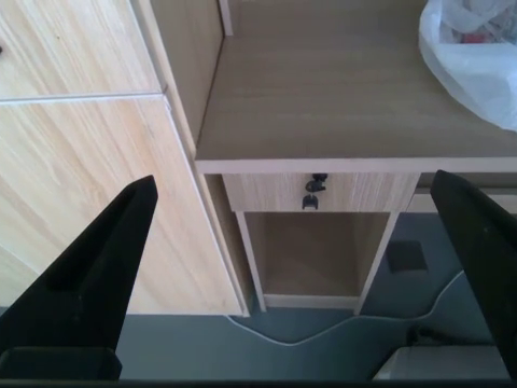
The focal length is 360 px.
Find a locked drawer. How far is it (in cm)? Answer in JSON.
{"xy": [371, 192], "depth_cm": 54.3}
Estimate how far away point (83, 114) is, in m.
0.43
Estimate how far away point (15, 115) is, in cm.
43.7
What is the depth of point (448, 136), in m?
0.48
